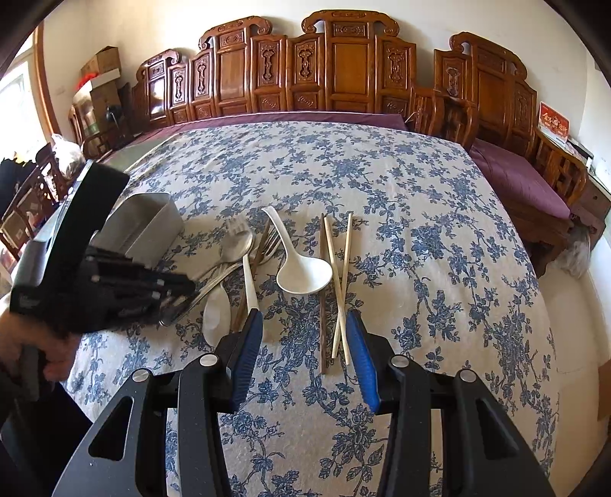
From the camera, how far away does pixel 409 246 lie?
0.899 ft

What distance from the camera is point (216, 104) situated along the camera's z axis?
120.9 centimetres

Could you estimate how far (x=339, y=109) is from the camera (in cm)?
108.3

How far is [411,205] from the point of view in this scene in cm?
32.8

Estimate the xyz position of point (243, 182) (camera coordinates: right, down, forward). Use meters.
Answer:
(-0.108, -0.134, 0.395)

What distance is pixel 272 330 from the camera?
0.705ft

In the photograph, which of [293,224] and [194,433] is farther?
[293,224]

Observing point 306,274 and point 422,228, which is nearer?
point 306,274

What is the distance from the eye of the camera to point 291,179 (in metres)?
0.386

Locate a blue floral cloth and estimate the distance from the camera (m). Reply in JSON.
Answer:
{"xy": [382, 214], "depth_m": 0.316}

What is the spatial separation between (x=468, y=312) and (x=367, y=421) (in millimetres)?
156

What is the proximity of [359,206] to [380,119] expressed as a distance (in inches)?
35.90

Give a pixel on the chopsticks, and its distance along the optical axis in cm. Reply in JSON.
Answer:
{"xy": [336, 282], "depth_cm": 24.0}

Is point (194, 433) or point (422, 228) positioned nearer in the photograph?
point (194, 433)

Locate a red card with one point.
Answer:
[554,122]

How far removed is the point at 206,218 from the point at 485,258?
1.341 ft

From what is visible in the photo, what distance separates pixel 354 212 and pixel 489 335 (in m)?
0.238

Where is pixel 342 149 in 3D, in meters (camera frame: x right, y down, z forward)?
(0.084, -0.234, 0.466)

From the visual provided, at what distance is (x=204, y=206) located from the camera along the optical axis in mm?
358

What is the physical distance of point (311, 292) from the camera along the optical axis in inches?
8.77
